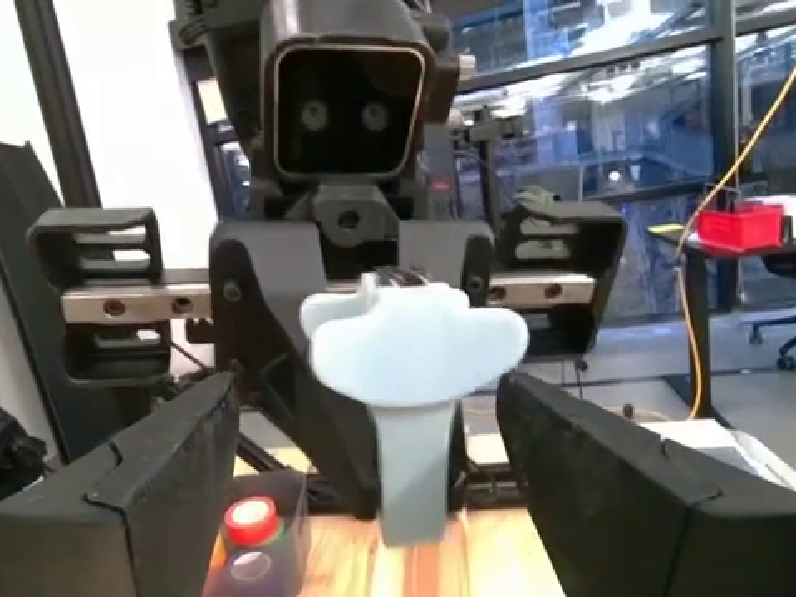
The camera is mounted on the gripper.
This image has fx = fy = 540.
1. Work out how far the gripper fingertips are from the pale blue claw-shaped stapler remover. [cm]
2.3 cm.
